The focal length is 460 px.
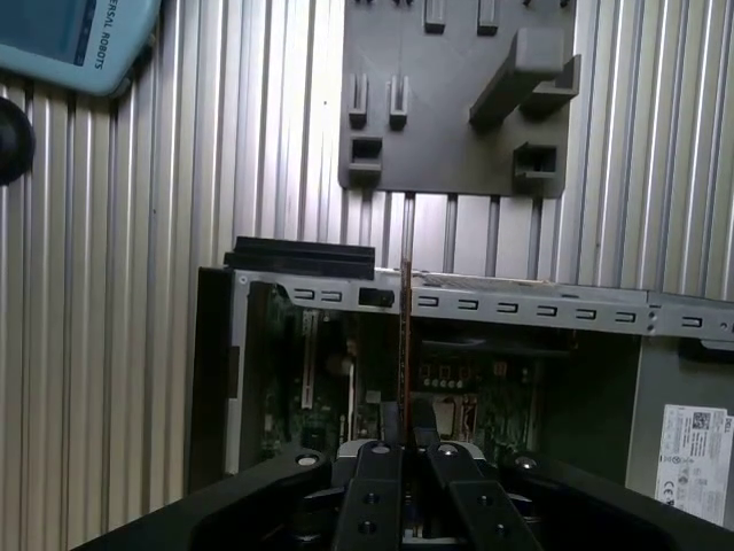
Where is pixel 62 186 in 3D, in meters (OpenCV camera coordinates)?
(-0.287, -0.088, 0.421)

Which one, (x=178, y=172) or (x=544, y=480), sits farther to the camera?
(x=178, y=172)

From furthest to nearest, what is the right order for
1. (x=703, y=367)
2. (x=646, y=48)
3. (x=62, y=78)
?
(x=646, y=48)
(x=62, y=78)
(x=703, y=367)

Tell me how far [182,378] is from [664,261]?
0.465m

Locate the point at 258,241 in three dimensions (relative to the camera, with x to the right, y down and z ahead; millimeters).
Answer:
(-69, -24, 285)

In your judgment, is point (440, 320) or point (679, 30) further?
point (679, 30)

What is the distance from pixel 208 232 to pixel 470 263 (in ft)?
0.807

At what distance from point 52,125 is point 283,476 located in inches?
18.20

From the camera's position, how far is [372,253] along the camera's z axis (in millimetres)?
285

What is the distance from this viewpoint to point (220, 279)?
252 mm

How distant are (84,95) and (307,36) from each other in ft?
0.706

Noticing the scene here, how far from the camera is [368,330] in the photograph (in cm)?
41.1

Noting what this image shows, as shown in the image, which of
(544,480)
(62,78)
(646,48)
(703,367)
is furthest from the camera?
(646,48)

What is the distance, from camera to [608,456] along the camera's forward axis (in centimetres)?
29.3

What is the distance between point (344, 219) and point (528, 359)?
0.693ft

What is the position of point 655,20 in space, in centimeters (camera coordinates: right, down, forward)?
(26.1, -23.6, 40.7)

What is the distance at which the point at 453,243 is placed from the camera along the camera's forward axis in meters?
0.420

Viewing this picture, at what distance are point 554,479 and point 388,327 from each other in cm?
30.4

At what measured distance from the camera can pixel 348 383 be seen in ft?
1.118

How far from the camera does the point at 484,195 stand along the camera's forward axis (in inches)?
16.41

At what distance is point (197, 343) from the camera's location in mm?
255

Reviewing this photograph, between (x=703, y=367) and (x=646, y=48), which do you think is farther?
(x=646, y=48)

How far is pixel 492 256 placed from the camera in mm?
420
